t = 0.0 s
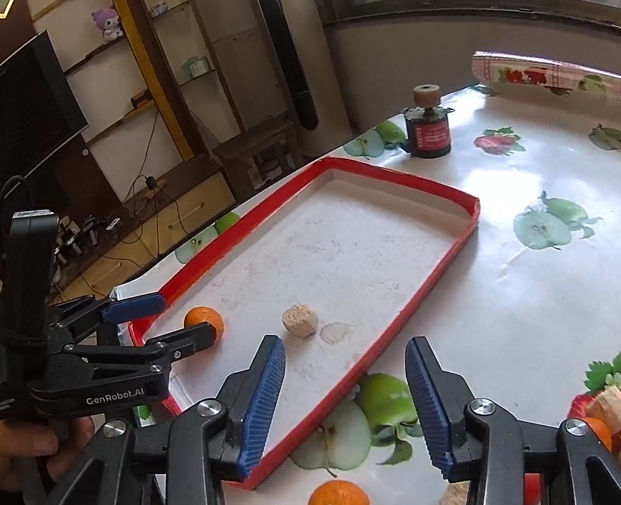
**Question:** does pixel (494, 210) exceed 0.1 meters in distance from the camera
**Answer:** Yes

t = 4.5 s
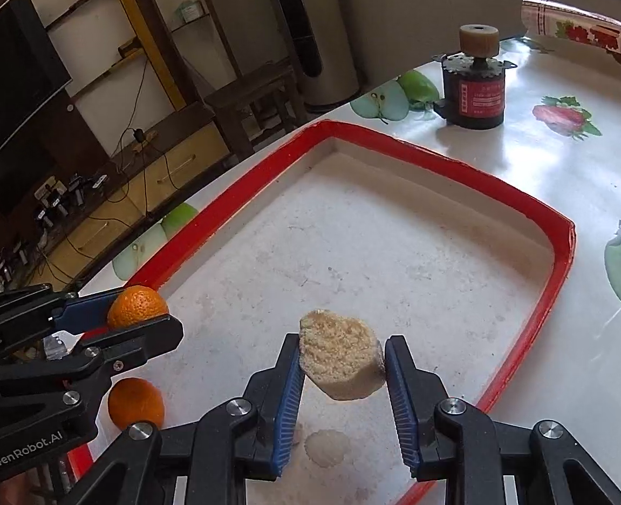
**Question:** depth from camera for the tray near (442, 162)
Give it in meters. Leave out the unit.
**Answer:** 0.195

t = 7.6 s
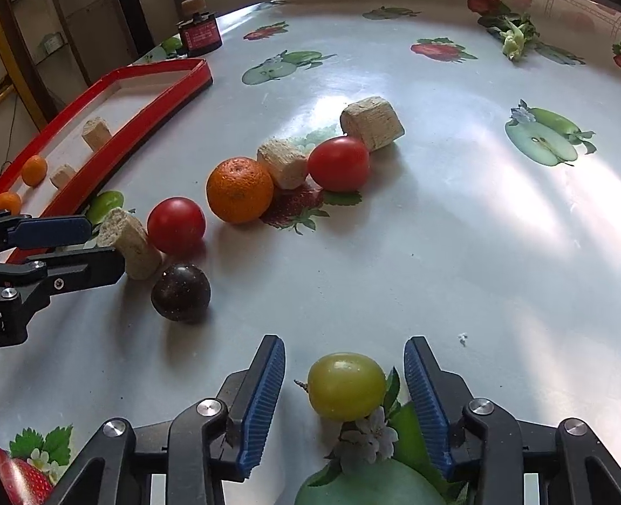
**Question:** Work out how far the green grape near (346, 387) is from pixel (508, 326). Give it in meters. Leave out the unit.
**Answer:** 0.079

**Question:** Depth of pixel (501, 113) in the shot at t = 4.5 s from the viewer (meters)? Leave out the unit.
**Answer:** 0.243

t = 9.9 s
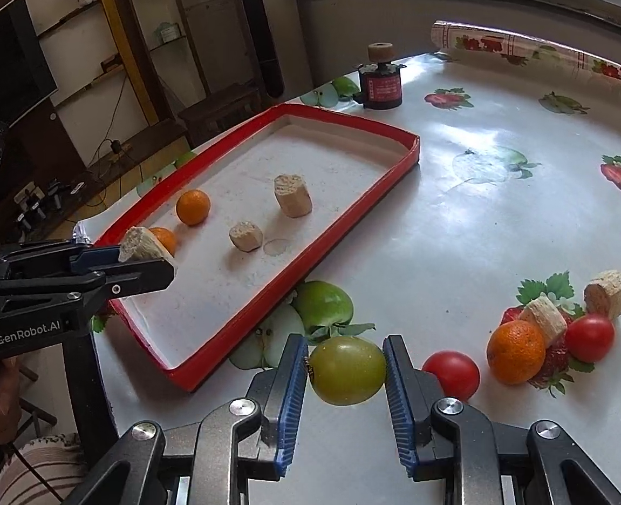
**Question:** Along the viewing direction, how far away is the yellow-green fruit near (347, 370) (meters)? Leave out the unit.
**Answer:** 0.103

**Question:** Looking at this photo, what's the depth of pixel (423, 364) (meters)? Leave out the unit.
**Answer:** 0.170

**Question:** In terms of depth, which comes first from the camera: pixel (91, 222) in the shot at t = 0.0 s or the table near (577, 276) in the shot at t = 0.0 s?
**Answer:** table near (577, 276) in the shot at t = 0.0 s

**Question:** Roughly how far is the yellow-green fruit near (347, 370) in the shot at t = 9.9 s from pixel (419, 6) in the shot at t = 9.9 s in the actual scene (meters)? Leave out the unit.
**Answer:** 1.708

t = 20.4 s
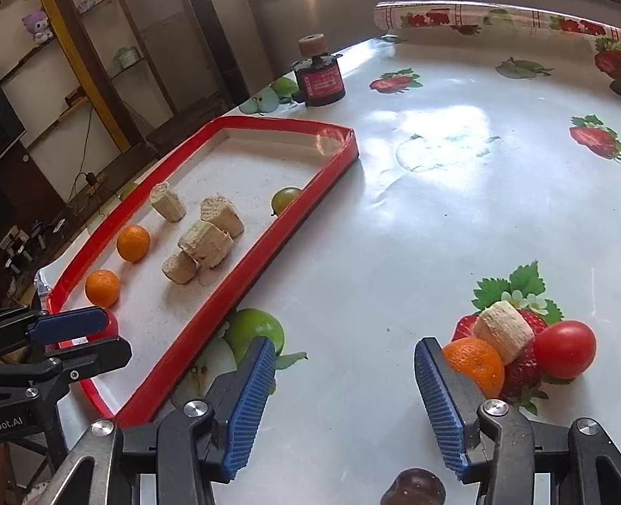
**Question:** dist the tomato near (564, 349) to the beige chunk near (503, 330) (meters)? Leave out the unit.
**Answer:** 0.034

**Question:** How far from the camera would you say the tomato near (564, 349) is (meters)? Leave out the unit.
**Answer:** 0.120

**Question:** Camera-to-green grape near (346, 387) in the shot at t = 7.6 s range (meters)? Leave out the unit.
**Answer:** 0.103

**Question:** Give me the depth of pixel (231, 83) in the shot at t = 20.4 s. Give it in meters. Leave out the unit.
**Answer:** 1.806

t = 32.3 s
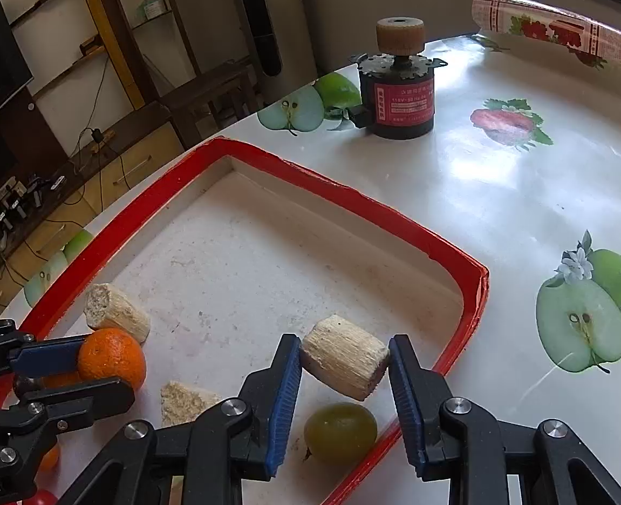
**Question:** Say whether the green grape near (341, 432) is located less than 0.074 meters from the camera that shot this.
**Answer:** No

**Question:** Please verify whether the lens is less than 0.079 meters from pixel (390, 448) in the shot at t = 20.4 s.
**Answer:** No

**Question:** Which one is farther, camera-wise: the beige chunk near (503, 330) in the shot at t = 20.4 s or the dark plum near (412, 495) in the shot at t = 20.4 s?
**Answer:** beige chunk

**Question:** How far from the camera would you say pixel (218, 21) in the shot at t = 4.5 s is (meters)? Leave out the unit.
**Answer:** 1.460

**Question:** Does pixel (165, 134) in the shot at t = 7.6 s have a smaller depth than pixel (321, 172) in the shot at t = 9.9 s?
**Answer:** Yes

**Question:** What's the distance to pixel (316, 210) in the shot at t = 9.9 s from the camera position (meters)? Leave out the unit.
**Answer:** 0.296

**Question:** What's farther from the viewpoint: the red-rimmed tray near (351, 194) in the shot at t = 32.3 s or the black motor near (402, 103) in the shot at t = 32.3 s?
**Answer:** black motor

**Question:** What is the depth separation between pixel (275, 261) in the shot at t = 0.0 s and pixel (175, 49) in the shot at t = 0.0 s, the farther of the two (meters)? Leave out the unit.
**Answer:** 1.283

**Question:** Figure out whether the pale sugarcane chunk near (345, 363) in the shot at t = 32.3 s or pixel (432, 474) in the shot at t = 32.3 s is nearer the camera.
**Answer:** pixel (432, 474) in the shot at t = 32.3 s

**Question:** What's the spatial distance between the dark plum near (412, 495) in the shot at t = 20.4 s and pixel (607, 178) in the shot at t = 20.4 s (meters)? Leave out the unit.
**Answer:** 0.288

